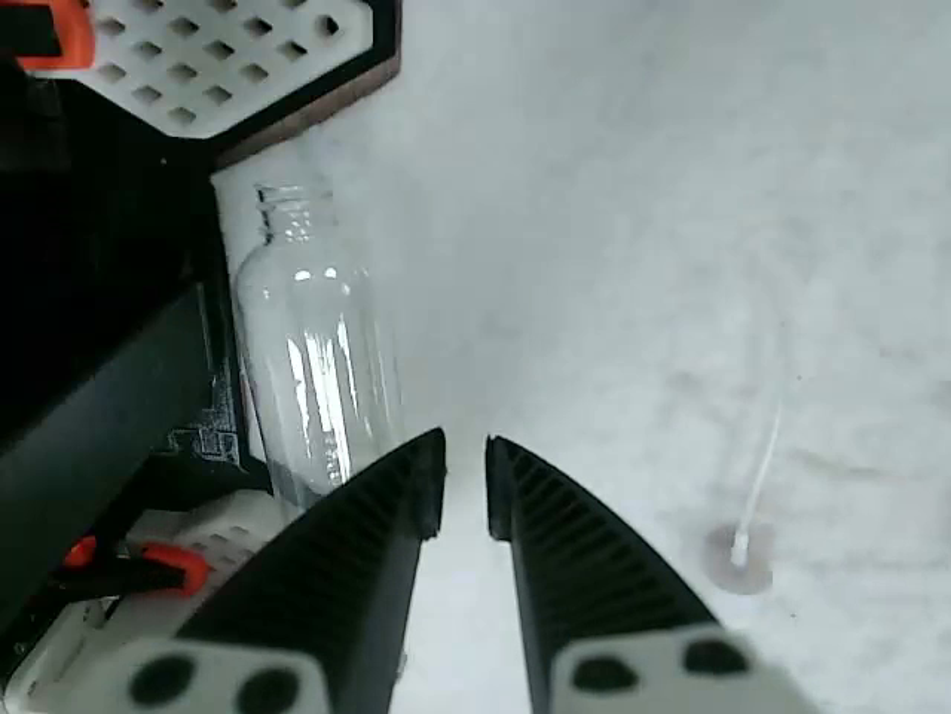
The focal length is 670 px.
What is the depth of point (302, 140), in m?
0.191
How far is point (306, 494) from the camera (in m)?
0.248
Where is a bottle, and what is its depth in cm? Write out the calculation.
Pixel: (318, 360)
Edges: (244, 360), (379, 328)
Size in pixels = sqrt((379 - 244)^2 + (360 - 328)^2) = 139 px
True size: about 4.9 cm
Distance from the camera = focal length * true size / size in pixels = 670 * 4.9 / 139 = 23.6 cm
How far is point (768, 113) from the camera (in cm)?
17.7
